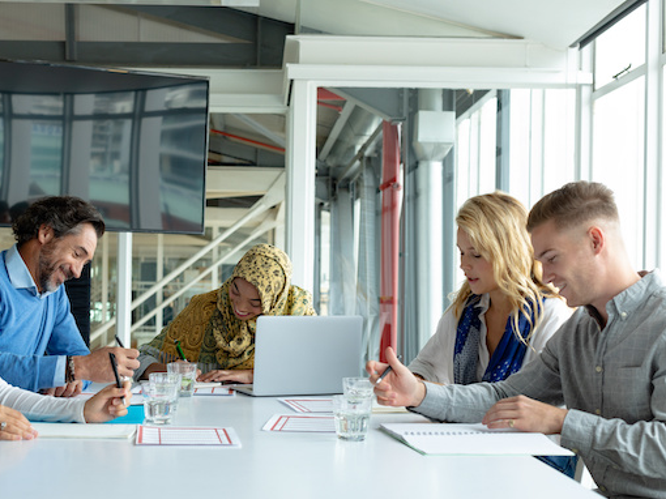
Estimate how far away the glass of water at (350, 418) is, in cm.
152.6
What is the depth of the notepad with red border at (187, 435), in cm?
154.6
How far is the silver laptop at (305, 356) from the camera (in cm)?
219.1
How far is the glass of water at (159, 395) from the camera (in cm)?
168.8
